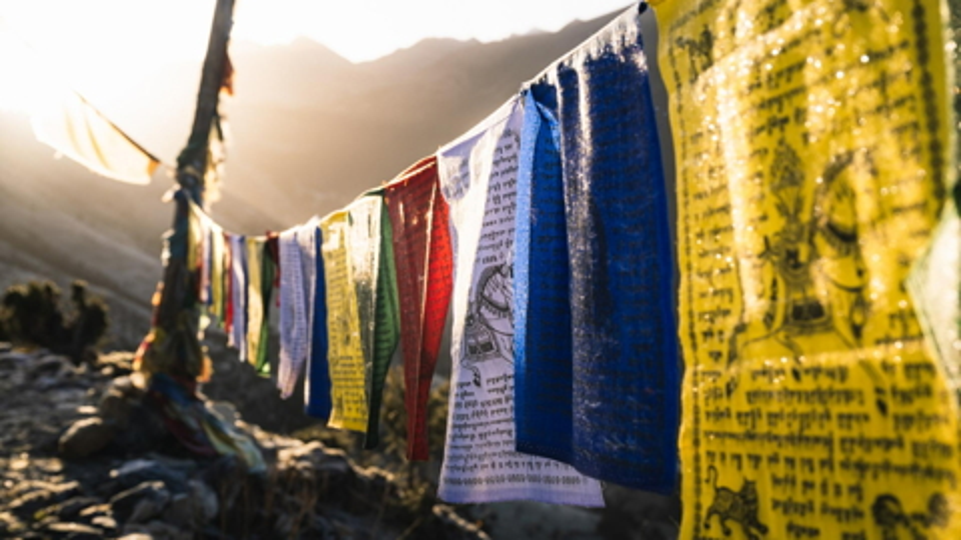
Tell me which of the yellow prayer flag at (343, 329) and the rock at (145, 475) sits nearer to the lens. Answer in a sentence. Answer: Of the yellow prayer flag at (343, 329) and the rock at (145, 475), nearest the camera position is the yellow prayer flag.
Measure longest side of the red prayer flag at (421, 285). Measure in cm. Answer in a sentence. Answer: Physically, the red prayer flag at (421, 285) is about 37.3 centimetres in length.
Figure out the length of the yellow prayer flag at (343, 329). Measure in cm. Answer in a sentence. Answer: Taking its longest dimension, the yellow prayer flag at (343, 329) measures about 31.2 centimetres.
